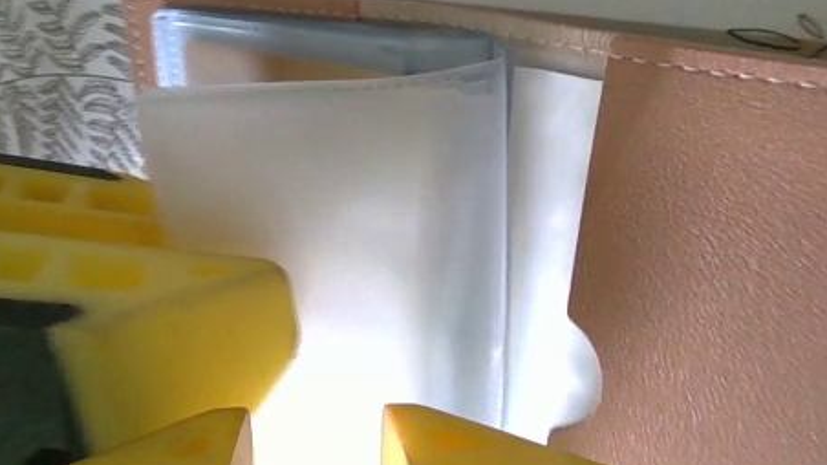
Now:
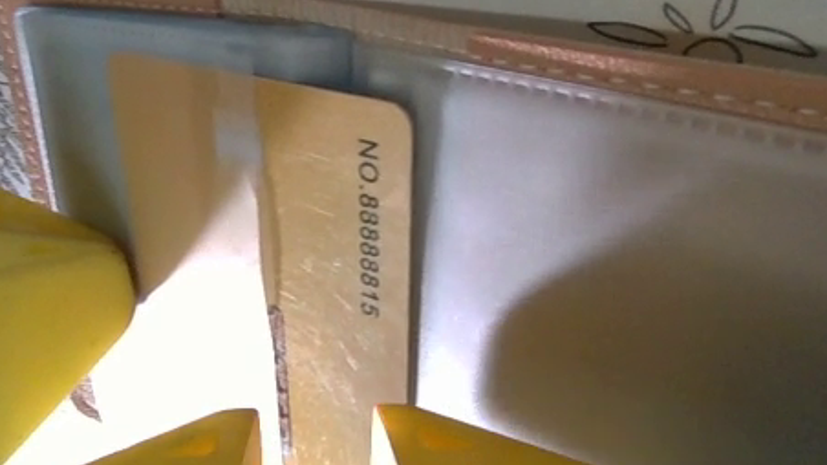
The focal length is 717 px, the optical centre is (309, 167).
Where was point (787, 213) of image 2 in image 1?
out of view
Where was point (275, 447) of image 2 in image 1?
hidden
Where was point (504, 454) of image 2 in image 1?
on the gripper
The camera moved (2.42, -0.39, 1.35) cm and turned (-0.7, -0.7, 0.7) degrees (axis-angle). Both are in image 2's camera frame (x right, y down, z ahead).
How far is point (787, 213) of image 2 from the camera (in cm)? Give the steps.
In image 1: out of view, so can't triangulate
Depth ≈ 6.8 cm
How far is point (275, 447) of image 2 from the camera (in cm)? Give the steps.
In image 1: hidden, so can't triangulate
Depth ≈ 12.8 cm
